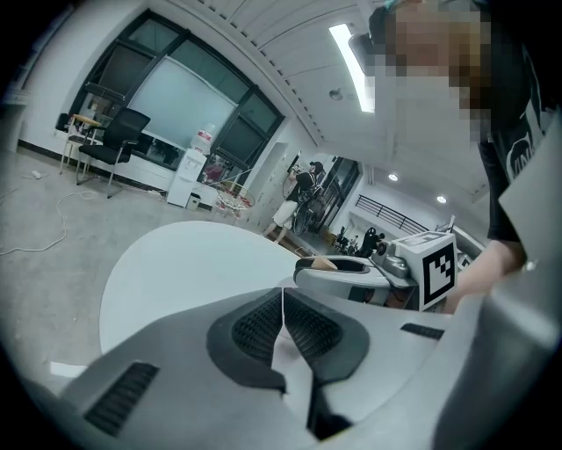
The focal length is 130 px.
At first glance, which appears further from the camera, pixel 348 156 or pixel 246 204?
pixel 348 156

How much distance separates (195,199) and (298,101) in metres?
2.79

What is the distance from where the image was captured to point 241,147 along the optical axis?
2.45 m

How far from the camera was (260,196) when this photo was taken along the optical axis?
2.45 metres

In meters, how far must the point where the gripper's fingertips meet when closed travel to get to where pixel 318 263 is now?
0.05

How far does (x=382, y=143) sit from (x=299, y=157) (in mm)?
1753

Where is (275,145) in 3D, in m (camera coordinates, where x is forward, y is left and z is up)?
(2.466, 0.120, 1.613)

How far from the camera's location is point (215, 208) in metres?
2.35

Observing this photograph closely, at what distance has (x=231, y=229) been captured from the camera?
37.2 cm

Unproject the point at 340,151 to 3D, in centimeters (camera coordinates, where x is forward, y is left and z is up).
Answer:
(289.5, -146.5, 181.4)

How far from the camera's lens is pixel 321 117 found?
237.9 centimetres

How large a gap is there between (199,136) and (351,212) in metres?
7.43

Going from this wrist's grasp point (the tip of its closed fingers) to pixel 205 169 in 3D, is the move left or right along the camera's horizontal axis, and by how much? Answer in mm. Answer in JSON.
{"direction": "left", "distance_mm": 1436}

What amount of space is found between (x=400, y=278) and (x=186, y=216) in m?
2.11

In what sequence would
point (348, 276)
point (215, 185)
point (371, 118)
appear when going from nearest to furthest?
point (348, 276) < point (371, 118) < point (215, 185)

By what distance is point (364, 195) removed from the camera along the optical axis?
6.71 m

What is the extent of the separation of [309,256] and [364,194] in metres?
6.31

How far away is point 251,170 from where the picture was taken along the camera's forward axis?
9.002 feet

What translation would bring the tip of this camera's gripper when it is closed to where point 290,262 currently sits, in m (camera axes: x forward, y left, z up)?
(0.335, -0.023, -0.077)

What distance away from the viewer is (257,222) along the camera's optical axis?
2.71 meters

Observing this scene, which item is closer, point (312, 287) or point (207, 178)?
point (312, 287)

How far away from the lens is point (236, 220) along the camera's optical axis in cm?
227.0

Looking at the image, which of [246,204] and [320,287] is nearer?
[320,287]

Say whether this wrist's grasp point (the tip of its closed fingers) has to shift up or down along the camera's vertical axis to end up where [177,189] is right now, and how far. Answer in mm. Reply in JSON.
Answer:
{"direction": "up", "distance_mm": 556}

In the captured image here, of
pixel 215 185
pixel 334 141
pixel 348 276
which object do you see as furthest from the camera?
pixel 334 141

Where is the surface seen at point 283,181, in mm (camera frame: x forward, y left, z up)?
(2609, -40, 874)

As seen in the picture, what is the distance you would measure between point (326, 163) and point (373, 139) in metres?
1.88
